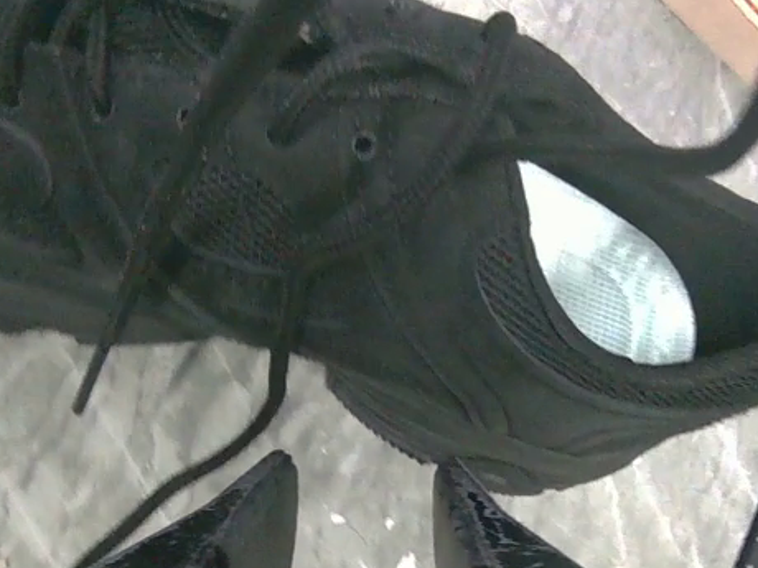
direction to move the orange booklet at pixel <737, 28> to reach the shoe at pixel <310, 172>, left or right: left
the depth move for the orange booklet at pixel <737, 28> to reach the shoe at pixel <310, 172>, relative to the camera, is closer
Vertical direction in the photo, the shoe at pixel <310, 172> to the orange booklet at pixel <737, 28>: up.
